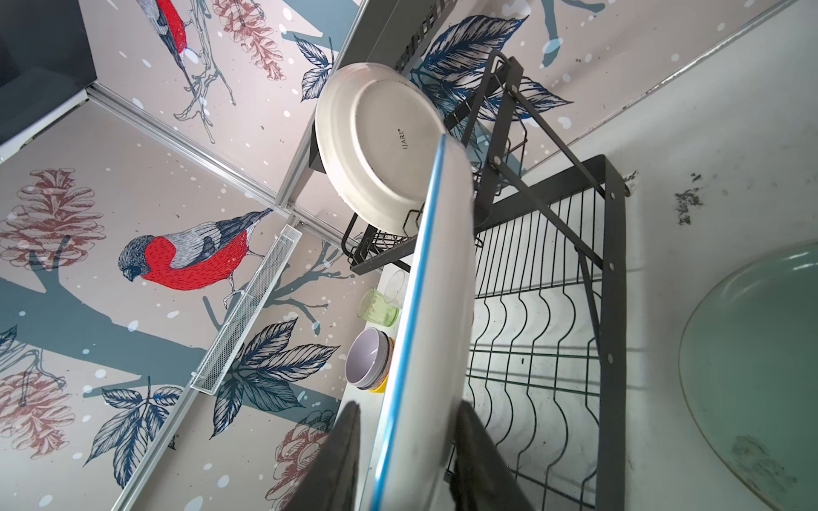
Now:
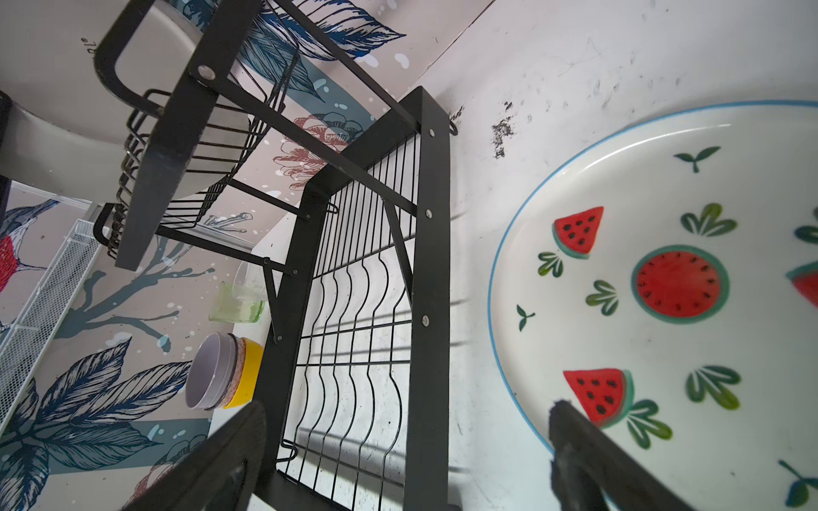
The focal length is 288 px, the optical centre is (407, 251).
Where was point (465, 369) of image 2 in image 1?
[638, 412]
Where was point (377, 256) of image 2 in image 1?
[537, 292]
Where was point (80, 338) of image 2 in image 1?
[270, 309]
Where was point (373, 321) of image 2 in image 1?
[533, 349]
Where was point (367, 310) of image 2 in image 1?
[525, 338]
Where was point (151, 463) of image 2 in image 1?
[297, 420]
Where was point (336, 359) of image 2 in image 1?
[489, 375]
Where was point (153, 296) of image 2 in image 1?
[314, 289]
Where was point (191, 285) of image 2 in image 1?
[338, 286]
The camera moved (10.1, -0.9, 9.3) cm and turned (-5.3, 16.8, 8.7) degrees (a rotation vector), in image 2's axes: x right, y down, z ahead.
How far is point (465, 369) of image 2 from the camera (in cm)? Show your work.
In image 1: (638, 412)
Lens distortion: small, but non-square pixels can throw off triangulation
Depth ≈ 25.7 cm
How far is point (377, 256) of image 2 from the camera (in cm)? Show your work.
In image 1: (537, 292)
Lens distortion: small
Corrected for the turn = (537, 292) rotated by (5.3, -16.8, -8.7) degrees = (447, 251)
Shift in x = 447 - 377 = 70 px
Pixels from centre = 447 - 407 = 40 px
Depth = (focal length × move right - pixels from centre × move ahead) / shift = (288 × 10.1 - 40 × 9.3) / 70 = (2908.8 - 372) / 70 = 2536.8 / 70 = 36.2 cm
